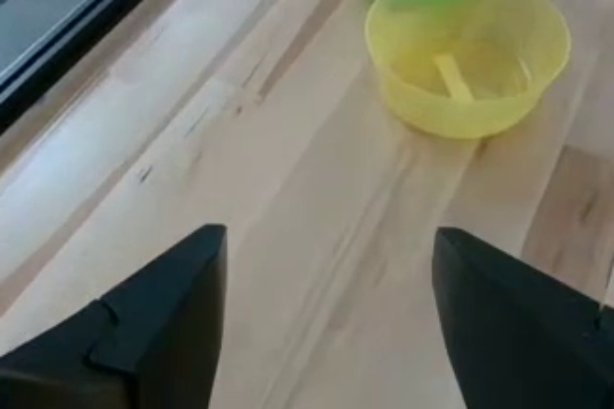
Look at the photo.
Prompt: Sideways distance, fingertips to the yellow plastic bowl at (466, 32)? No need to be exact.
Response: 0.11 m right.

Prompt: Camera-to-yellow plastic bowl at (466, 32) range? No need to be exact.
Response: Approx. 0.41 m.

